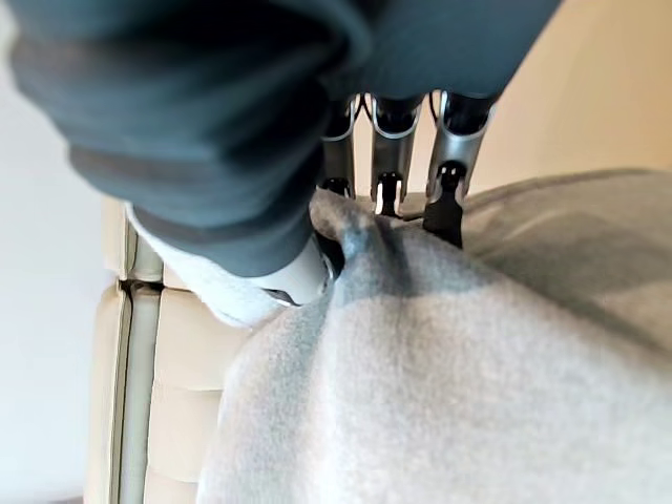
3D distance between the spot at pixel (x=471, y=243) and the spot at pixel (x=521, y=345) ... 2.0 in
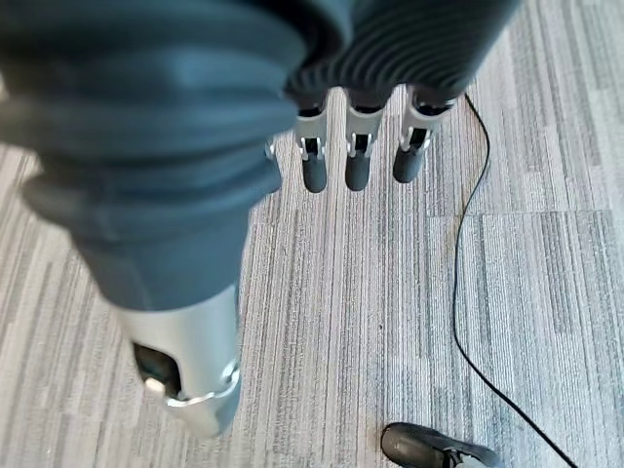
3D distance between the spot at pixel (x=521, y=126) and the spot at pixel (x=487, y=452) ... 23.3 in
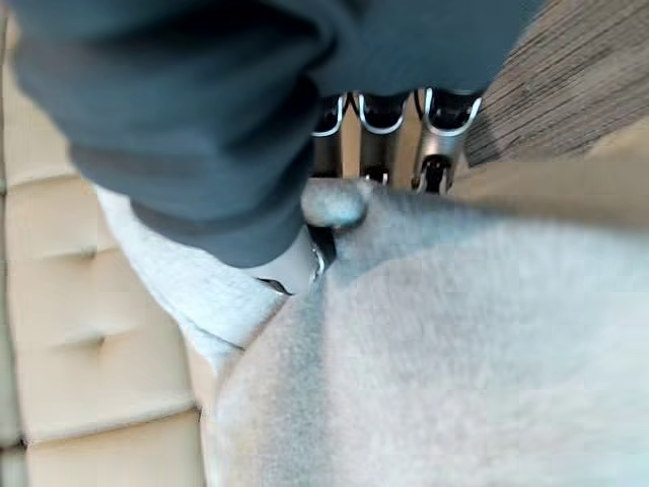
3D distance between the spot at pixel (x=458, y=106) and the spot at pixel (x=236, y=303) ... 4.3 in
